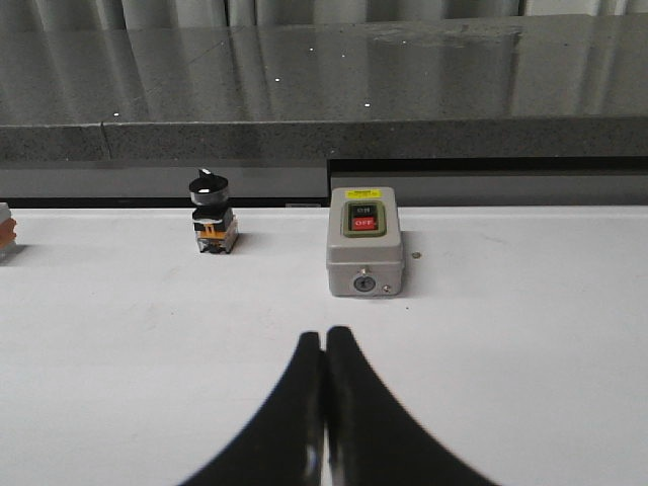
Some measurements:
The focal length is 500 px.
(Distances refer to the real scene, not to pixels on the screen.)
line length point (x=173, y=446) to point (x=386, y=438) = 10.1 inches
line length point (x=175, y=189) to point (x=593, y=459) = 17.5 inches
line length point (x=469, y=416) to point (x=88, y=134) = 16.9 inches
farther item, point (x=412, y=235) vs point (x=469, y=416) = Point (x=412, y=235)
